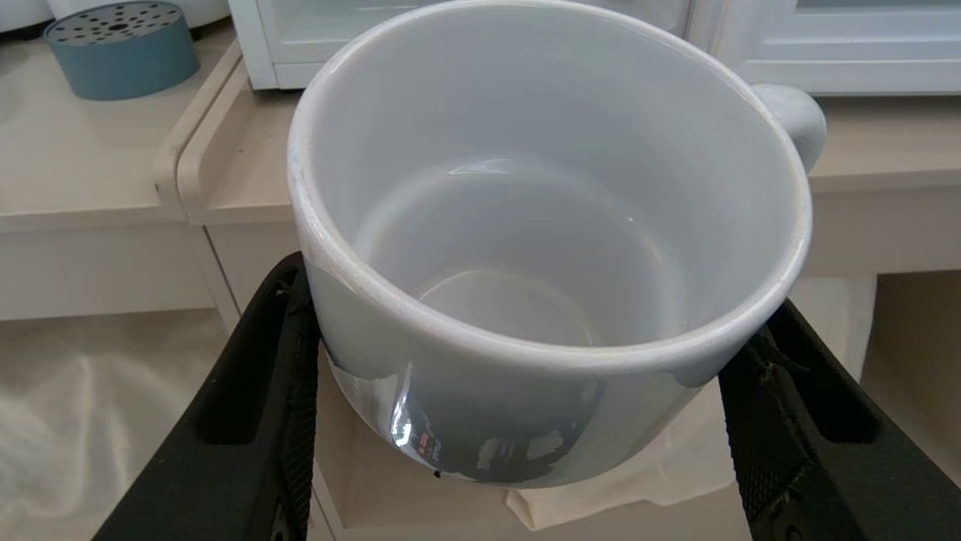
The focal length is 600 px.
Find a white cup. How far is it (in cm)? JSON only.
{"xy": [554, 203], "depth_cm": 13.5}
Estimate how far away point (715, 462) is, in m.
0.711
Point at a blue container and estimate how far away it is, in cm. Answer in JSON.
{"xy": [122, 43], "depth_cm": 50.1}
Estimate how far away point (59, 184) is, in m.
0.420
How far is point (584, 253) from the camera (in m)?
0.135
